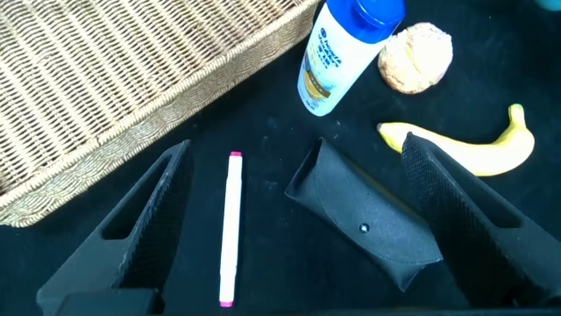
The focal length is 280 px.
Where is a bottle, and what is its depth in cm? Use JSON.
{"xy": [357, 23], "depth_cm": 18.0}
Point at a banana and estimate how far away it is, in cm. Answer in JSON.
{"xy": [489, 159], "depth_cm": 30.3}
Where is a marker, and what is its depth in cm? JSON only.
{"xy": [230, 231], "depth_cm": 28.7}
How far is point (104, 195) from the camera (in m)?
0.29
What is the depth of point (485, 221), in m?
0.07
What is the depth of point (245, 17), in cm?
33.8
